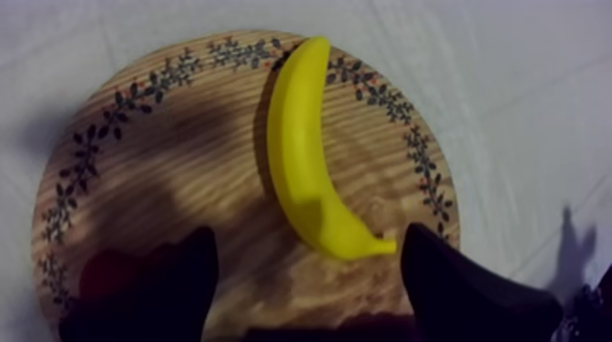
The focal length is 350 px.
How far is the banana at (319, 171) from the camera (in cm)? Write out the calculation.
Real size ≈ 13.6 cm
Opposite edges: (284, 64), (349, 259)
Size in pixels = sqrt((349 - 284)^2 + (259 - 64)^2) = 206 px
Distance = focal length * real size / size in pixels = 350 * 13.6 / 206 = 23.1 cm
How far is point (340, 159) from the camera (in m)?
0.25
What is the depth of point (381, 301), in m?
0.26
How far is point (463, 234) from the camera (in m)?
0.29
